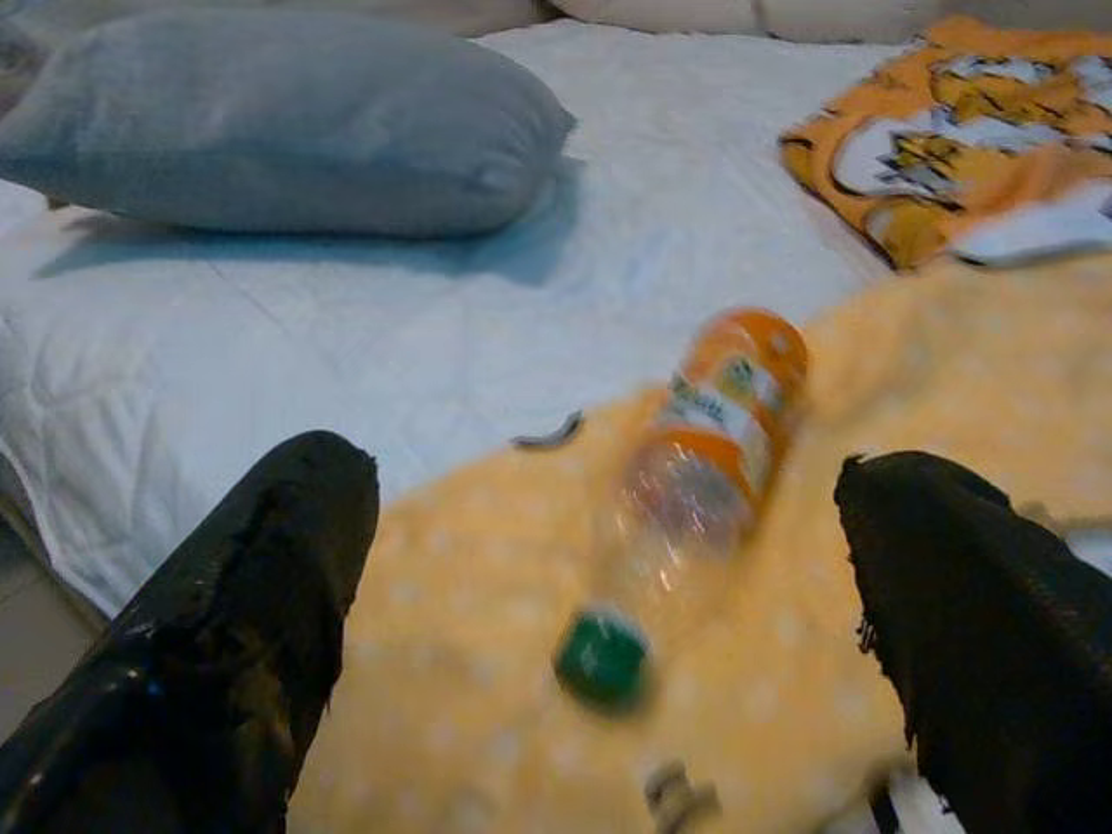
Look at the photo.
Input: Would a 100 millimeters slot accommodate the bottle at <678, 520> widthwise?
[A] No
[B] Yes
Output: [B]
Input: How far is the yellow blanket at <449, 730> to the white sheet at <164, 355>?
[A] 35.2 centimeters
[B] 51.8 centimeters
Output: [A]
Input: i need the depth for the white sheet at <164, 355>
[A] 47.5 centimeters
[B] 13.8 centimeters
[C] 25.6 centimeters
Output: [A]
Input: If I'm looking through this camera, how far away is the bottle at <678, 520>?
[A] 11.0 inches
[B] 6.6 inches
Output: [A]
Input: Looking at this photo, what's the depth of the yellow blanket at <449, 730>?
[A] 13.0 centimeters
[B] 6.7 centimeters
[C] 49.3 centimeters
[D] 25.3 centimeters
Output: [D]
